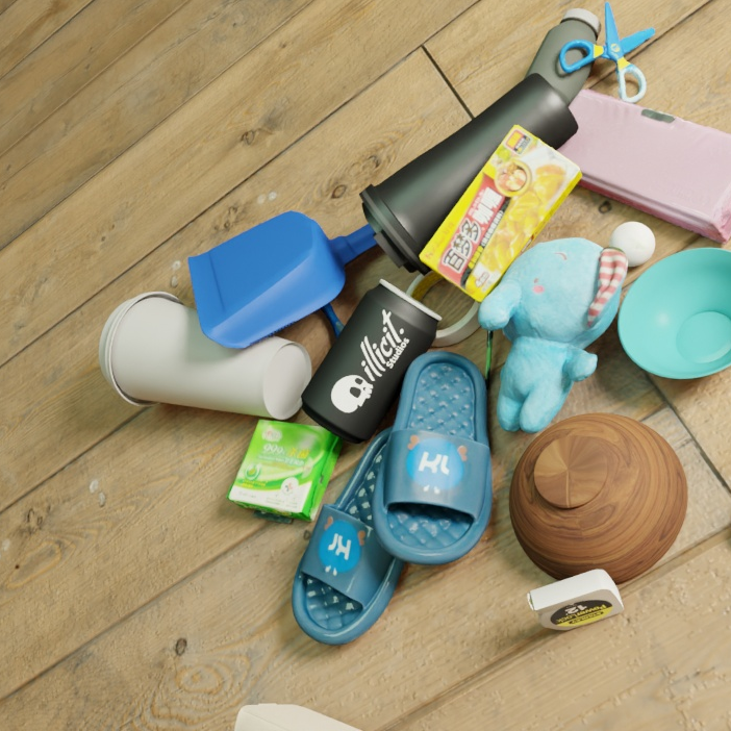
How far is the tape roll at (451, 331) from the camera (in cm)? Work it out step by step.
Edge pixels: (430, 271), (462, 340)
True size across the line of sight ≈ 7.7 cm
Apparent size = √((462 - 430)² + (340 - 271)²) = 76 px
Focal length ≈ 960 px
Depth = focal length · true size / apparent size = 960 · 7.7 / 76 = 97.3 cm
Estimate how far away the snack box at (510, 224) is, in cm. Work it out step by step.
Edge pixels: (551, 147), (450, 282)
True size across the line of sight ≈ 15.6 cm
Apparent size = √((551 - 450)² + (282 - 147)²) = 169 px
Depth = focal length · true size / apparent size = 960 · 15.6 / 169 = 88.6 cm
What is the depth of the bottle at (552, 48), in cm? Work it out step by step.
Edge pixels: (590, 11), (550, 85)
True size across the line of sight ≈ 8.9 cm
Apparent size = √((590 - 550)² + (85 - 11)²) = 84 px
Depth = focal length · true size / apparent size = 960 · 8.9 / 84 = 101.7 cm
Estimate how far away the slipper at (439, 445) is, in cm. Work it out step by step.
Edge pixels: (462, 356), (421, 565)
True size across the line of sight ≈ 18.6 cm
Apparent size = √((462 - 421)² + (565 - 356)²) = 213 px
Depth = focal length · true size / apparent size = 960 · 18.6 / 213 = 83.8 cm
